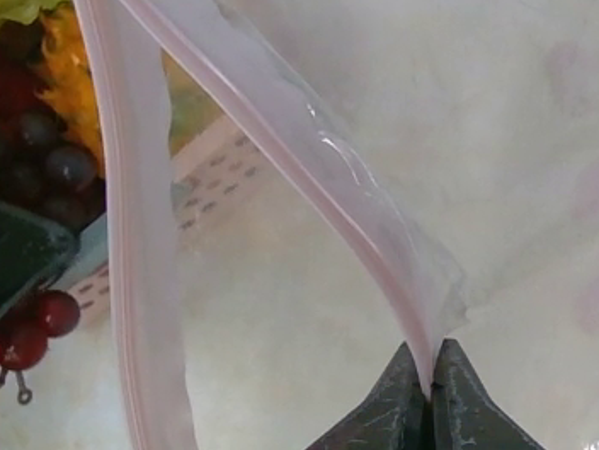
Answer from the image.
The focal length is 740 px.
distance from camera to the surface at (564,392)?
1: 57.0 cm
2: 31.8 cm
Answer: 2
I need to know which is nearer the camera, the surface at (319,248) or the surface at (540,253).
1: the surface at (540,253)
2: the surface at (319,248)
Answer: 1
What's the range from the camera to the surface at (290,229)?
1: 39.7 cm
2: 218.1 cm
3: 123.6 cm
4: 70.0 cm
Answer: 1
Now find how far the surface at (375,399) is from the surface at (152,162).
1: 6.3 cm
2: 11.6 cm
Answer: 1
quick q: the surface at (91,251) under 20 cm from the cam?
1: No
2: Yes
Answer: 1
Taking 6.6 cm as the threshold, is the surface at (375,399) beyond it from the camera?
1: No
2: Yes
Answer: 2
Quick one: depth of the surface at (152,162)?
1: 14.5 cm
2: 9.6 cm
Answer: 1
